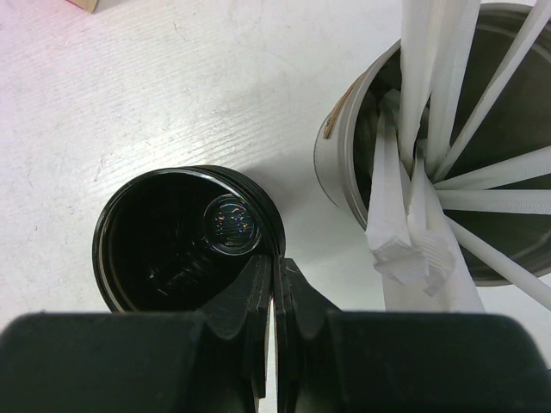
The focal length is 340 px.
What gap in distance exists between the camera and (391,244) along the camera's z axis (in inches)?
3.09

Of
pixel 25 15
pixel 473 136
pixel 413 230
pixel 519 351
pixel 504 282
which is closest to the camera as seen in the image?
pixel 519 351

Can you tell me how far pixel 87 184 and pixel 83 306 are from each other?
0.366ft

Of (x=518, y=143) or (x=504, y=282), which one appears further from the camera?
(x=518, y=143)

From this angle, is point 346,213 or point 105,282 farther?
point 346,213

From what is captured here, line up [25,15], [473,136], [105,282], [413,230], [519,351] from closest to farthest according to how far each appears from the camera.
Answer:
1. [519,351]
2. [413,230]
3. [105,282]
4. [473,136]
5. [25,15]

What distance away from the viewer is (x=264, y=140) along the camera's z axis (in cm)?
27.9

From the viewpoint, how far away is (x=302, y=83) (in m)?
0.272

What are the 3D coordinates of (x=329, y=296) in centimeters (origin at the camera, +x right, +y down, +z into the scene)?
(4.8, 8.0, 29.5)

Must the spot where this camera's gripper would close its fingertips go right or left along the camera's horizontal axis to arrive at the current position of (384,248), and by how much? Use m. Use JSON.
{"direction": "right", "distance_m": 0.029}

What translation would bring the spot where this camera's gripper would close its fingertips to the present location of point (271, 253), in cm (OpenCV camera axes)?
(0.2, 0.3, 0.7)

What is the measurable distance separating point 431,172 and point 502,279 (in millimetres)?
96

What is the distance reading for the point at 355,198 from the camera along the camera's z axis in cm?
13.2

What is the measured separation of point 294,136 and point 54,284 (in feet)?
0.823

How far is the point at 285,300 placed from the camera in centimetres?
9.2

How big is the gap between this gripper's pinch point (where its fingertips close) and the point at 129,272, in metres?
0.077

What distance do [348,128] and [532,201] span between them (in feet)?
0.297

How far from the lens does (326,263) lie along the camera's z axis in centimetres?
29.2

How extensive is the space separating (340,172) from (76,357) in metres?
0.126

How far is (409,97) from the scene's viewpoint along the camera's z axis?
0.131m

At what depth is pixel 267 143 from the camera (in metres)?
0.279

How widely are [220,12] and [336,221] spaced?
193mm

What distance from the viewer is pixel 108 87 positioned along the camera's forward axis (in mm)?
277

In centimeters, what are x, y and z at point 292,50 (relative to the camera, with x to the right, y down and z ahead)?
(1.5, -12.3, 26.9)

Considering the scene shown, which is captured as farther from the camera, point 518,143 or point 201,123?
point 201,123

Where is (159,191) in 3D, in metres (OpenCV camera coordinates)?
(-0.063, -0.008, 0.186)

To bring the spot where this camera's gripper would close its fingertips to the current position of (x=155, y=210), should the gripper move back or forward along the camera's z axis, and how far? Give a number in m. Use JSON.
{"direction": "forward", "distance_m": 0.041}
